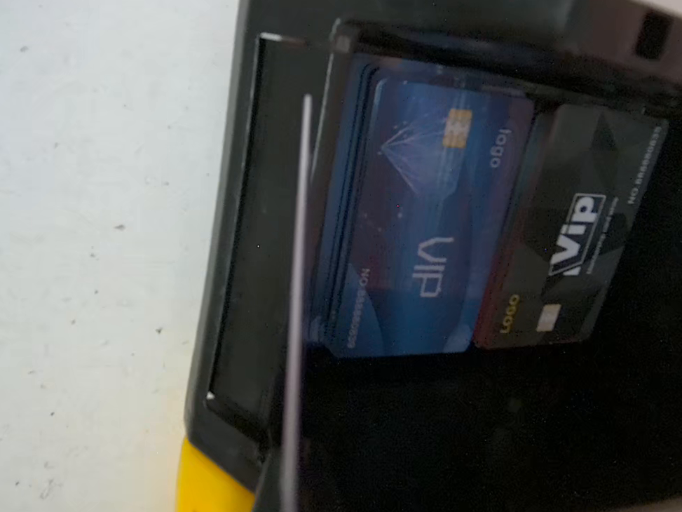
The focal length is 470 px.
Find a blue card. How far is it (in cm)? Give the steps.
Location: (443, 138)
Endpoints: (399, 355), (448, 86)
Apparent span = √((448 − 399)² + (355 − 86)²) = 273 px
Physical span ≈ 8.5 cm
Depth = focal length × physical span ÷ apparent span = 470 × 8.5 ÷ 273 = 14.6 cm
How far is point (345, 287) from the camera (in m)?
0.148
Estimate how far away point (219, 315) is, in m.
0.121
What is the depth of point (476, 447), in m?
0.142
